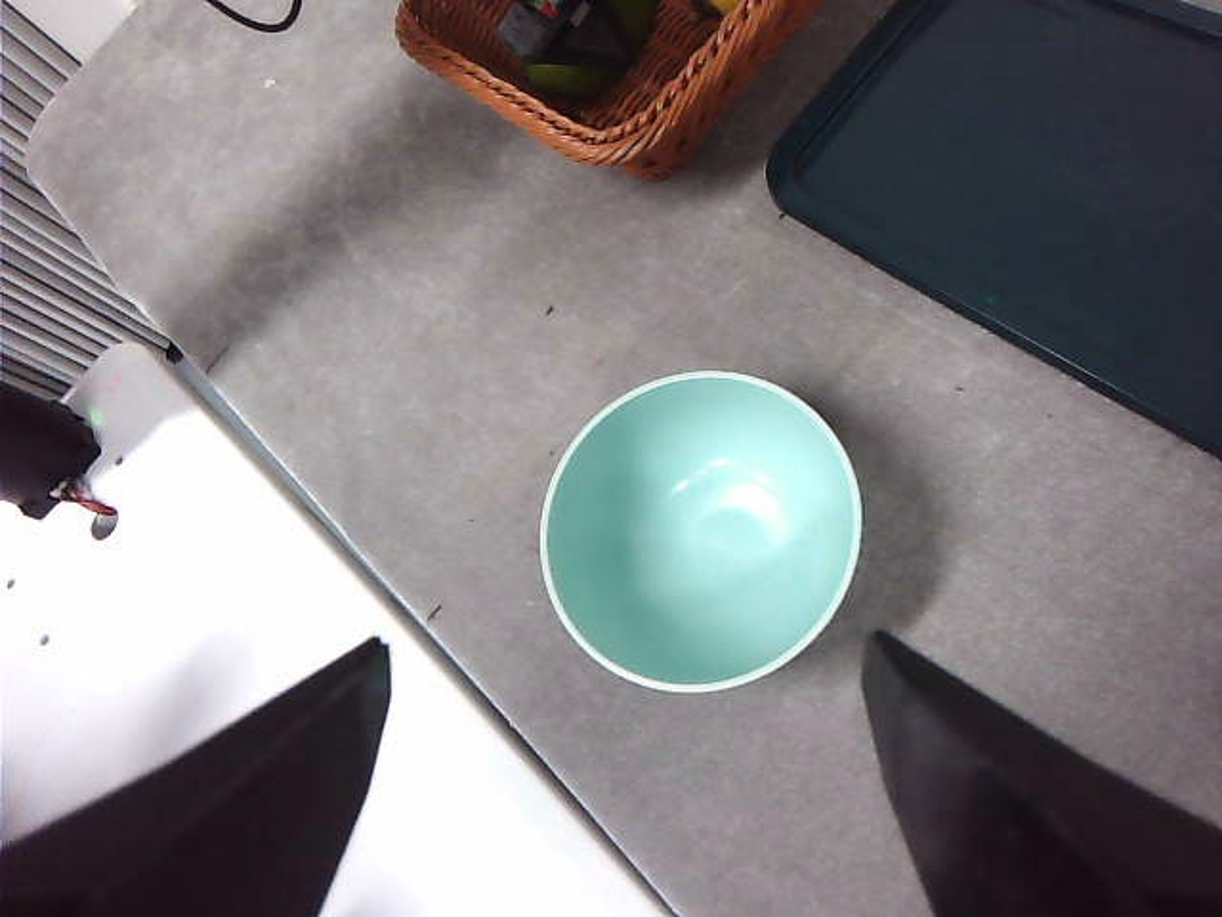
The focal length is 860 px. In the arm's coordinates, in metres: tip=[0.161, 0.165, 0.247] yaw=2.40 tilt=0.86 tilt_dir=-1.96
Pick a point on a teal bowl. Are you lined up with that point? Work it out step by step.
Teal bowl: pixel (701, 533)
Spot straight below the gripper: (856, 776)
Gap right in the image ≈ -0.052 m
Gap up in the image ≈ 0.097 m
Image right, in the arm's axes = (cos(yaw), sin(yaw)) = (cos(2.40), sin(2.40)) = (-0.737, 0.675)
Image up, in the arm's axes = (-sin(yaw), cos(yaw)) = (-0.675, -0.737)
Move = gap right · image right + gap up · image up = -0.052 · (-0.737, 0.675) + 0.097 · (-0.675, -0.737) = (-0.027, -0.107) m
Target = tip + move = (0.161, 0.165) + (-0.027, -0.107) = (0.134, 0.058) m
Distance to move = √((-0.027)² + (-0.107)²) = 0.110 m
Lined up (within 0.02 m)? 0.110 ≥ 0.02, so no
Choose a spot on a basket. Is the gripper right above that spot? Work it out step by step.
Basket: pixel (697, 62)
Spot straight below the gripper: (856, 776)
Gap right in the image ≈ -0.028 m
Gap up in the image ≈ 0.286 m
Image right, in the arm's axes = (cos(yaw), sin(yaw)) = (cos(2.40), sin(2.40)) = (-0.737, 0.675)
Image up, in the arm's axes = (-sin(yaw), cos(yaw)) = (-0.675, -0.737)
Move = gap right · image right + gap up · image up = -0.028 · (-0.737, 0.675) + 0.286 · (-0.675, -0.737) = (-0.172, -0.230) m
Target = tip + move = (0.161, 0.165) + (-0.172, -0.230) = (-0.011, -0.065) m
Distance to move = √((-0.172)² + (-0.230)²) = 0.287 m
Lined up (within 0.02 m)? 0.287 ≥ 0.02, so no
